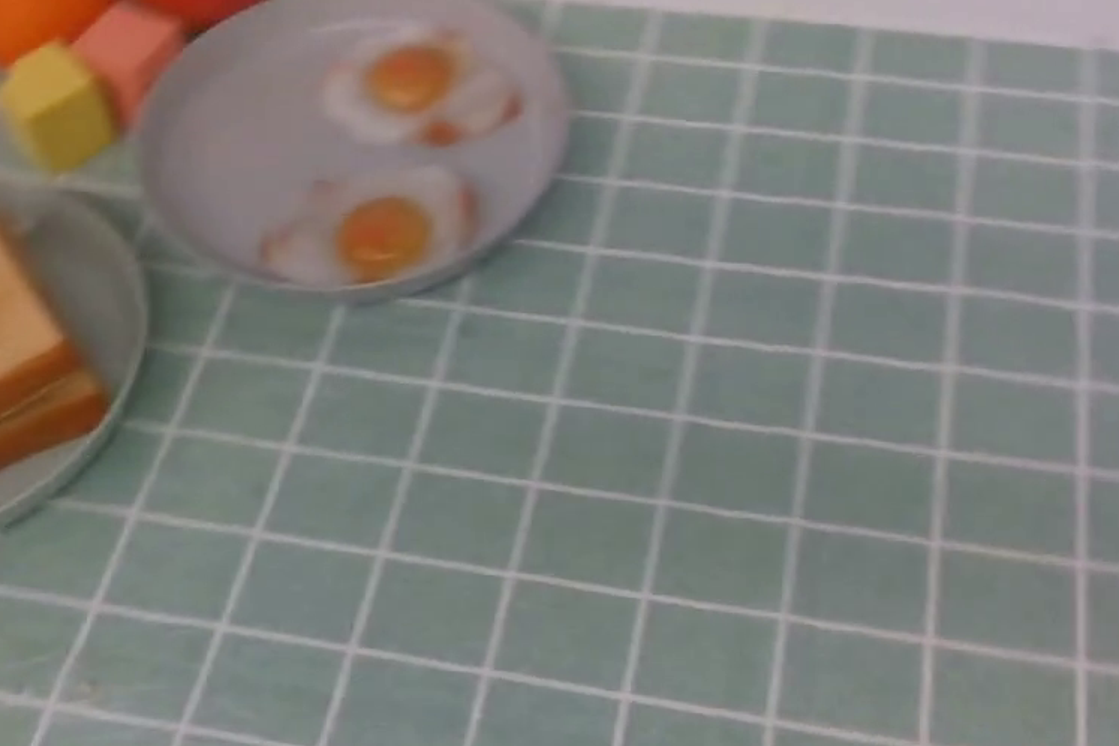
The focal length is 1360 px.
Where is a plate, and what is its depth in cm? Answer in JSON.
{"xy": [237, 138], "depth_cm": 60.7}
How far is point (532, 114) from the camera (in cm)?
59.8
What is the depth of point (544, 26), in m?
0.644
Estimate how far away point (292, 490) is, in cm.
51.0
